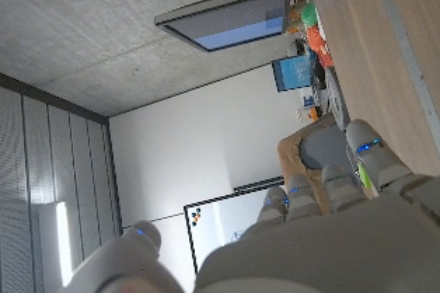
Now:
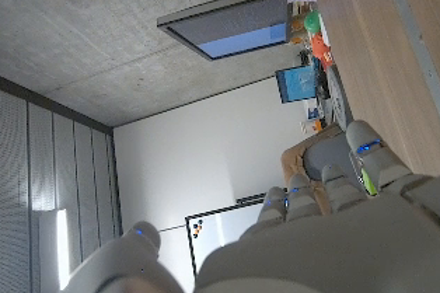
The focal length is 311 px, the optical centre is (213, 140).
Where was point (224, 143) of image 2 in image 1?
[221, 131]
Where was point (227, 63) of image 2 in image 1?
[223, 53]
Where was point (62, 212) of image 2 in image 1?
[61, 204]
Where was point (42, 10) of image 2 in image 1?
[35, 3]
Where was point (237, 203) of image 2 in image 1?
[234, 192]
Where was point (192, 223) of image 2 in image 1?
[190, 212]
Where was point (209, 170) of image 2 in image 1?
[206, 158]
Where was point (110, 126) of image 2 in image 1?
[105, 116]
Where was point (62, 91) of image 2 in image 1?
[56, 83]
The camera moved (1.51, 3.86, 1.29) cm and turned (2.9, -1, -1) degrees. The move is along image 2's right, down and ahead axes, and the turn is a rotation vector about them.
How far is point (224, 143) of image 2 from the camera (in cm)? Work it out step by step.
Match in image 1: (221, 131)
Lens distortion: small
Without the rotation = (221, 131) rotated by (-2.9, 1, 1) degrees = (226, 147)
Parallax in y = 147 - 143 = 4 px, too small to triangulate
Depth by eye: about 241.9 cm
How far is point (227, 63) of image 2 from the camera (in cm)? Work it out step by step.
Match in image 1: (223, 53)
Lens distortion: small, but non-square pixels can throw off triangulation
Depth by eye: about 211.7 cm
